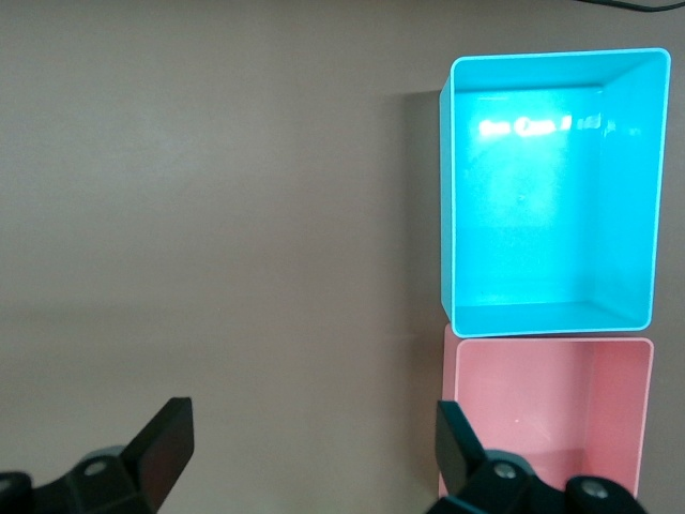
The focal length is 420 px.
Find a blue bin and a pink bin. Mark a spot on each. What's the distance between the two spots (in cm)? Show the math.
Blue bin: pixel (552, 136), depth ≈ 55.5 cm
Pink bin: pixel (558, 402), depth ≈ 60.9 cm
Difference in the image plane ≈ 37.9 cm
Depth difference = 60.9 - 55.5 = 5.4 cm
Total distance = sqrt(difference in the image plane^2 + depth difference^2) = sqrt(37.9^2 + 5.4^2) = 38.3 cm
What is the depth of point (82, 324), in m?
0.60
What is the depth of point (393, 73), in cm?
54.5
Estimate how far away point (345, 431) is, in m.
0.62
